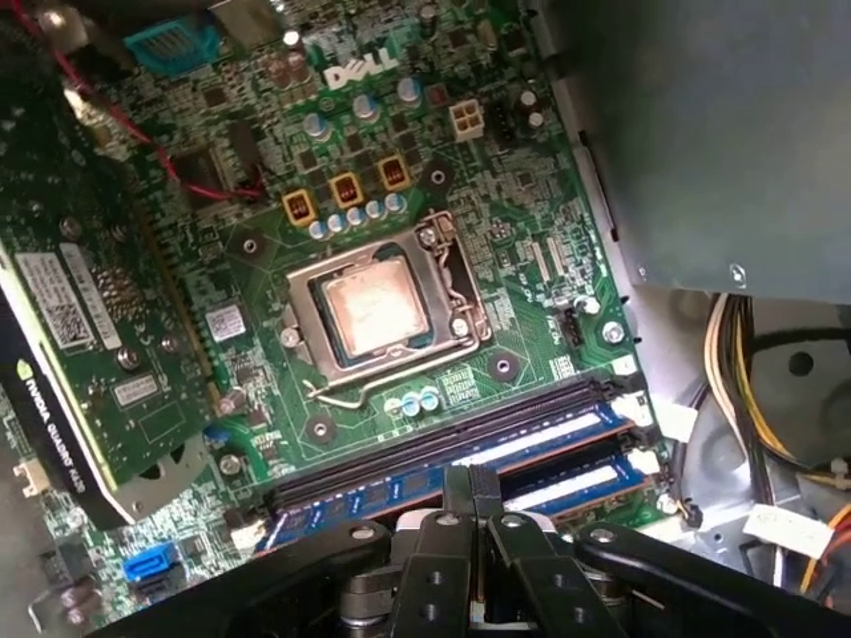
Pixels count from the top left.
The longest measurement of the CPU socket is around seven centimetres.
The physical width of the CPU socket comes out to five centimetres.
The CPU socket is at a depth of twenty centimetres.
